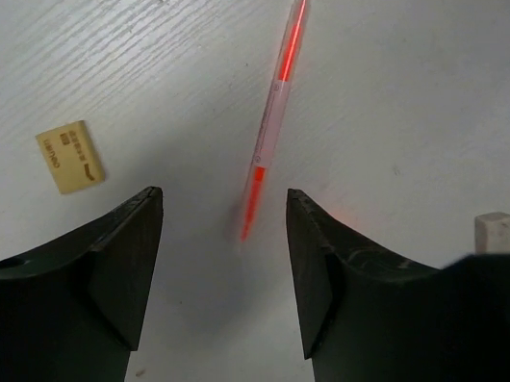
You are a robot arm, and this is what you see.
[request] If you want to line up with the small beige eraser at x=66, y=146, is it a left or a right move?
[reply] Easy: left.
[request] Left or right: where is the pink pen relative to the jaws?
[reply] right
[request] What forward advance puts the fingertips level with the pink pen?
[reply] Close to 8.1 cm.
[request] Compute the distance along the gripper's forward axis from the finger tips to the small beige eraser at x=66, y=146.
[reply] Approximately 3.7 cm.
